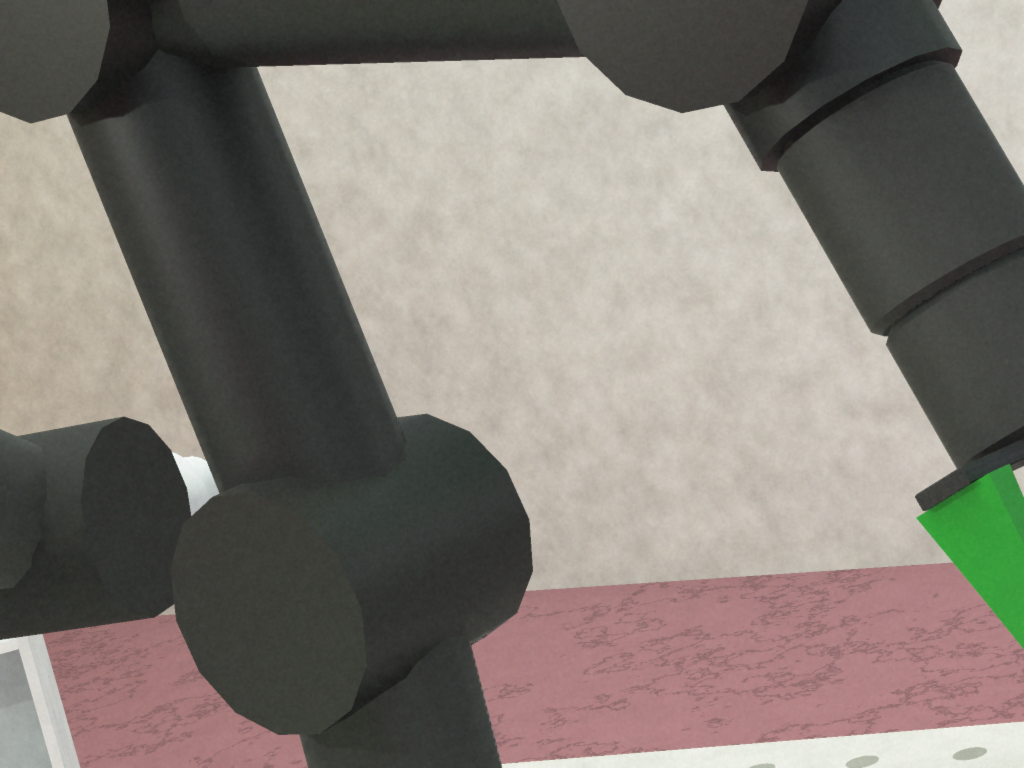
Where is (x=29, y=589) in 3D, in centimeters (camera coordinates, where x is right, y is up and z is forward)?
(-25.1, -10.7, 129.0)

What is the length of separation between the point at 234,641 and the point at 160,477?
37.8 centimetres

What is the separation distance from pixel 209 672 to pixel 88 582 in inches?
11.99

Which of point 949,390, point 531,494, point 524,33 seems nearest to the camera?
point 949,390

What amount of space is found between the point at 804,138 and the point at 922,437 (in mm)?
3336

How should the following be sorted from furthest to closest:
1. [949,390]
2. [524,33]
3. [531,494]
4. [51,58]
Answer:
[531,494] → [51,58] → [524,33] → [949,390]

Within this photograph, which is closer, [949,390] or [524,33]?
[949,390]

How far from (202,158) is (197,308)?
58 millimetres

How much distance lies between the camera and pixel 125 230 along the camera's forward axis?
973 millimetres

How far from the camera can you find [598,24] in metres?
0.827

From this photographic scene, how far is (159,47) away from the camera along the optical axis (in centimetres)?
95.4

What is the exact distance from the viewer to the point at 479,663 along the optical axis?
422.0 cm

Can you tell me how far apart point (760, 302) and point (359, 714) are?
128.58 inches

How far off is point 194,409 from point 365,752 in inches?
5.95

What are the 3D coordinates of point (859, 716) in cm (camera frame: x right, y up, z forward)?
(48.5, -46.4, 346.0)

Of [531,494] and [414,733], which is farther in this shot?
[531,494]

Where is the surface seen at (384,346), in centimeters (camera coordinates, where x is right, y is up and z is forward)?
(-24.1, 7.1, 467.5)

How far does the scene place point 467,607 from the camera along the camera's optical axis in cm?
98.3

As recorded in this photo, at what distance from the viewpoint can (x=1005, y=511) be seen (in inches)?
29.75

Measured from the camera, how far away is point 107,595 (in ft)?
4.201

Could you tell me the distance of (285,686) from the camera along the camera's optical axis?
96.4cm

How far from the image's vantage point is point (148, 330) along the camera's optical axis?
16.424 feet

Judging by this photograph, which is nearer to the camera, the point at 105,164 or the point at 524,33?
the point at 524,33
